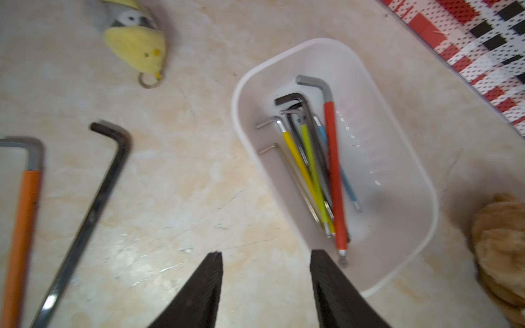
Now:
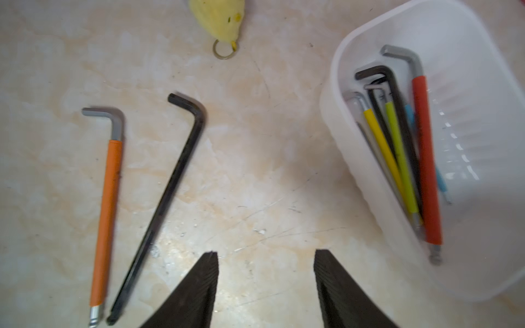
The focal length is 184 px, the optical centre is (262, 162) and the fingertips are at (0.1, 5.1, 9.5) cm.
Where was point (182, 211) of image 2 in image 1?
[106, 237]
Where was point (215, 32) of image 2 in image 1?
[136, 65]
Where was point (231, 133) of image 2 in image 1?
[157, 158]
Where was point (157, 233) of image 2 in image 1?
[78, 261]
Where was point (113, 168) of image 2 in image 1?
[28, 199]
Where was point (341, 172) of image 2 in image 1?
[264, 188]
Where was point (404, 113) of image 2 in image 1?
[317, 134]
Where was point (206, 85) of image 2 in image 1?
[131, 113]
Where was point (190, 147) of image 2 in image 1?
[114, 173]
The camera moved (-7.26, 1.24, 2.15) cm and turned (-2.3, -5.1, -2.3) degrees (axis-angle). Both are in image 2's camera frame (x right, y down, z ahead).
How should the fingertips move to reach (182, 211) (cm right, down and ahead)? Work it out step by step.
Same point in image 1: (106, 237)
Lens distortion: small
Corrected for the turn = (106, 237) rotated by (2.3, 5.1, 2.3) degrees = (132, 218)
Shift in x = 132 - 182 = -50 px
Pixels from centre = 132 - 262 = -130 px
Depth = (focal length * move right - pixels from centre * move ahead) / shift = (184 * (-7.26) - (-130) * 2.15) / (-50) = (-1335.84 - (-279.5)) / (-50) = -1056.34 / (-50) = 21.1 cm
Right of the camera ~ -9.2 cm
Down from the camera ~ 5.3 cm
Offset = (right, down, depth) - fingertips = (-9.2, 5.3, 21.1) - (0.1, 5.1, 9.5) = (-9.3, 0.2, 11.6) cm
Would closing now pinch that exact spot? no
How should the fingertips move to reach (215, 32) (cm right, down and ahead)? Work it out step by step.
Same point in image 1: (136, 65)
Lens distortion: small
Corrected for the turn = (136, 65) rotated by (2.3, 5.1, 2.3) degrees = (160, 56)
Shift in x = 160 - 215 = -55 px
Pixels from centre = 160 - 262 = -102 px
Depth = (focal length * move right - pixels from centre * move ahead) / shift = (184 * (-7.26) - (-102) * 2.15) / (-55) = (-1335.84 - (-219.3)) / (-55) = -1116.54 / (-55) = 20.3 cm
Right of the camera ~ -5.2 cm
Down from the camera ~ -13.3 cm
Offset = (right, down, depth) - fingertips = (-5.2, -13.3, 20.3) - (0.1, 5.1, 9.5) = (-5.3, -18.4, 10.8) cm
Would closing now pinch that exact spot? no
